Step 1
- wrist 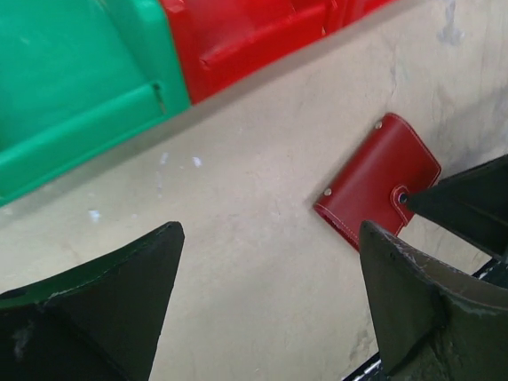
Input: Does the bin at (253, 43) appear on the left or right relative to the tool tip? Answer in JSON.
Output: {"result": "left"}
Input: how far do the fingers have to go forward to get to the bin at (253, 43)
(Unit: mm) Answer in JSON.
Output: {"result_mm": 108}
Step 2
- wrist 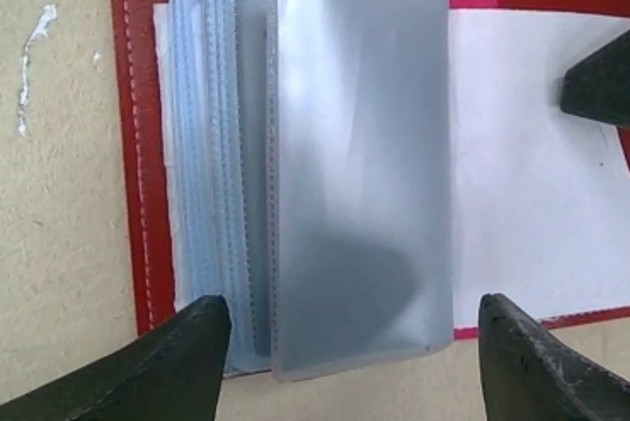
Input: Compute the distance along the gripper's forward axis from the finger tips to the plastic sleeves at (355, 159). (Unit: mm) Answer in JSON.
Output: {"result_mm": 34}
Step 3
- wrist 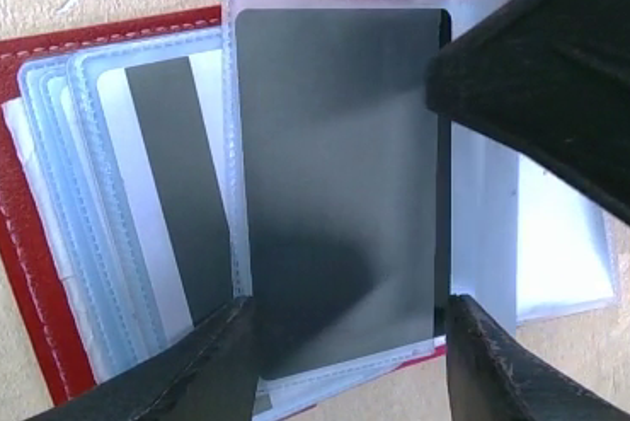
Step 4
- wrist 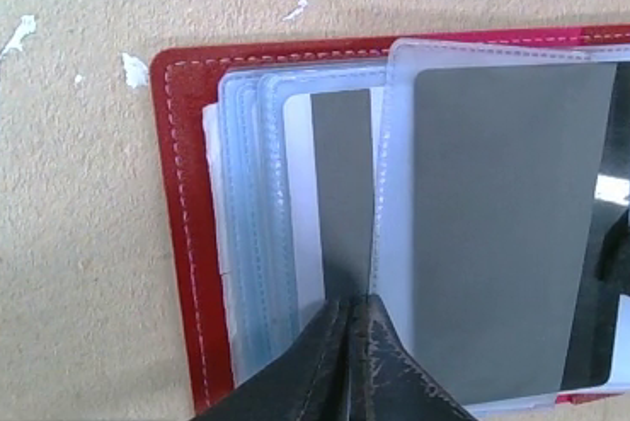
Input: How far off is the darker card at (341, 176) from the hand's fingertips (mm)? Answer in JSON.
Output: {"result_mm": 30}
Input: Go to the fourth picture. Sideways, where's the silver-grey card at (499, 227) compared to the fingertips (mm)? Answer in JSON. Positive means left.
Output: {"left_mm": -35}
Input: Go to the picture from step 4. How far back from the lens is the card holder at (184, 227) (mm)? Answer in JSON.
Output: {"result_mm": 146}
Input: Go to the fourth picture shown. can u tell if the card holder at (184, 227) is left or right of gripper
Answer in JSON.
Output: {"result": "left"}
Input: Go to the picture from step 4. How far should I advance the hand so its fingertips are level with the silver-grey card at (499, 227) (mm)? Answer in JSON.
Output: {"result_mm": 19}
